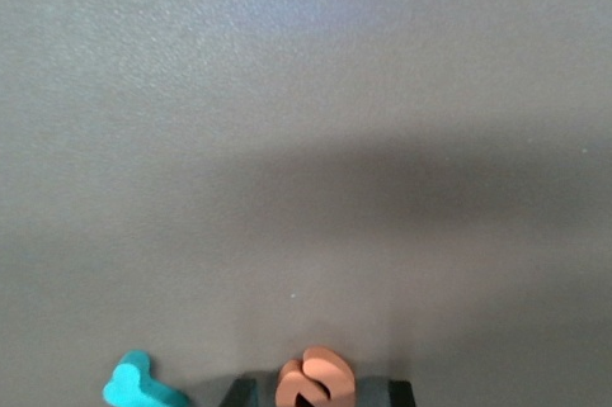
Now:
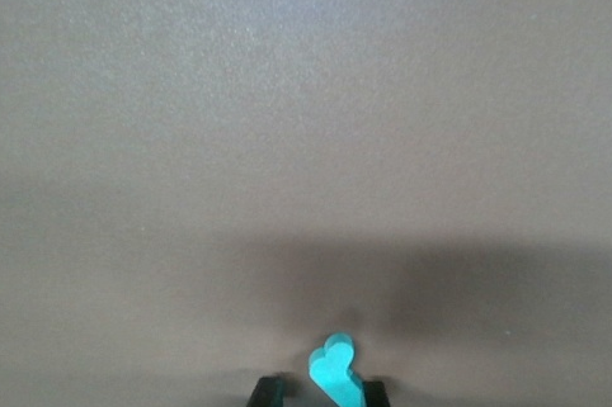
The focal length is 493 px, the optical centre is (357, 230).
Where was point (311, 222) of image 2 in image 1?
[52, 245]
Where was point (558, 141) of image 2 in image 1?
[268, 84]
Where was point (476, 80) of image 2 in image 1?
[157, 46]
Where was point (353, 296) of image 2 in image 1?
[124, 305]
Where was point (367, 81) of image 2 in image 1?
[44, 84]
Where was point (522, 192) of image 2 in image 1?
[251, 150]
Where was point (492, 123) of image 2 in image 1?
[191, 87]
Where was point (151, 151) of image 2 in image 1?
out of view
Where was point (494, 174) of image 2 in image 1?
[215, 140]
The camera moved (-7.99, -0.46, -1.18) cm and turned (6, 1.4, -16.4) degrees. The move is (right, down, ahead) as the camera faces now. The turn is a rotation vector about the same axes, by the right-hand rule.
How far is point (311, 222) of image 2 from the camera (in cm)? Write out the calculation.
Same point in image 1: (52, 245)
Lens distortion: small
Corrected for the turn = (52, 245) rotated by (-6, -1.4, 16.4) degrees = (36, 207)
Shift in x = 36 − 311 = -275 px
Pixels from centre = 36 − 357 = -321 px
Depth = (focal length × move right − pixels from centre × move ahead) / shift = (493 × (-7.99) − (-321) × (-1.18)) / (-275) = (-3939.07 − 378.78) / (-275) = -4317.85 / (-275) = 15.7 cm
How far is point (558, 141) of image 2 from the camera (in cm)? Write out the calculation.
Same point in image 1: (268, 84)
Lens distortion: small
Corrected for the turn = (268, 84) rotated by (-6, -1.4, 16.4) degrees = (295, 117)
Shift in x = 295 − 558 = -263 px
Pixels from centre = 295 − 357 = -62 px
Depth = (focal length × move right − pixels from centre × move ahead) / shift = (493 × (-7.99) − (-62) × (-1.18)) / (-263) = (-3939.07 − 73.16) / (-263) = -4012.23 / (-263) = 15.3 cm
